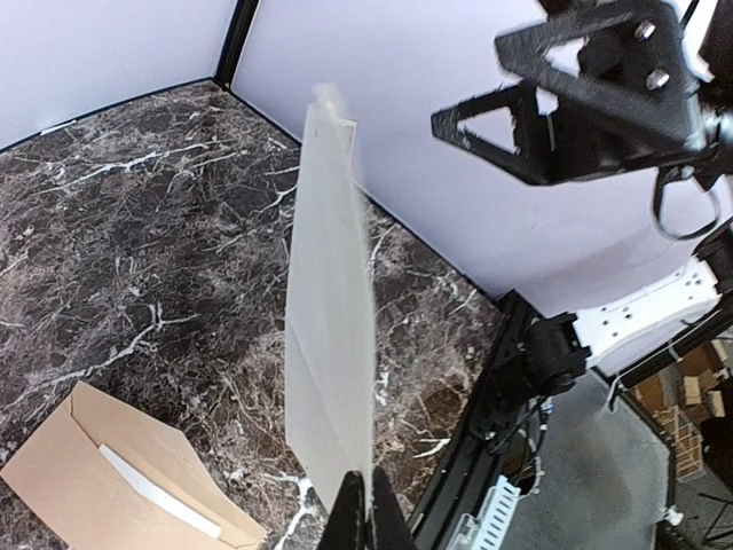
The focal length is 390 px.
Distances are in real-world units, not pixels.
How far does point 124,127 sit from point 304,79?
0.336 m

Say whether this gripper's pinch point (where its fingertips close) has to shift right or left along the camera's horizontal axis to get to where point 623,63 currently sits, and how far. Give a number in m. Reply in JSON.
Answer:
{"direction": "right", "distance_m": 0.109}

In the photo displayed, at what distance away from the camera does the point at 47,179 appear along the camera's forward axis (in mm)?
395

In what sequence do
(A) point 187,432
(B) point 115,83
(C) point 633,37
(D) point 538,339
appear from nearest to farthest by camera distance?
(C) point 633,37 → (A) point 187,432 → (D) point 538,339 → (B) point 115,83

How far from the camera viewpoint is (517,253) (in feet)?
2.072

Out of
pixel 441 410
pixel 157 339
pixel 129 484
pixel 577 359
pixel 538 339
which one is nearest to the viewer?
pixel 129 484

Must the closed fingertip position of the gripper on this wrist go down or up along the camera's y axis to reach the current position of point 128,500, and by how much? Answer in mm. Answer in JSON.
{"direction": "down", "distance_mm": 135}

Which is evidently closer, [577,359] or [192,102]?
[577,359]

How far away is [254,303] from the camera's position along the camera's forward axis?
437mm

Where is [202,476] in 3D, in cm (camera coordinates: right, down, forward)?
(-12.5, 16.2, 27.4)

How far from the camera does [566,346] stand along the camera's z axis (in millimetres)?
404

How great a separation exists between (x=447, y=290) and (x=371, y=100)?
0.342 meters

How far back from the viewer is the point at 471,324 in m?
0.571

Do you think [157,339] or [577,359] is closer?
[157,339]

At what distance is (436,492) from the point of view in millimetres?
390

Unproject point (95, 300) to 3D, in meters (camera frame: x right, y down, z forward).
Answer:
(-0.273, 0.025, 0.349)

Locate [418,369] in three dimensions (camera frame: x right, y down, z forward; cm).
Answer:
(7.7, 11.6, 47.9)

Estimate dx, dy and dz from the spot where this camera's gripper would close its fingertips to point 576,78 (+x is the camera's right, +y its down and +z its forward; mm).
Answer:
(73, -122, 16)

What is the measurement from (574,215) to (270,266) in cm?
46.0

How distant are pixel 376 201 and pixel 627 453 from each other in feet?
2.197

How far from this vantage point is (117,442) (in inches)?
11.04

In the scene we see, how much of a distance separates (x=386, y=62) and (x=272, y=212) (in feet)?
1.018

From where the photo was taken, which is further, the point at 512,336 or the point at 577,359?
the point at 512,336

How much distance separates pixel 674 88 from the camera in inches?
3.88

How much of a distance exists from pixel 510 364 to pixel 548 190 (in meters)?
0.277

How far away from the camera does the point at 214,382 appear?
363 mm

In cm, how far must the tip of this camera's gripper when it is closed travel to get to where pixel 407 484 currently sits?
33.8
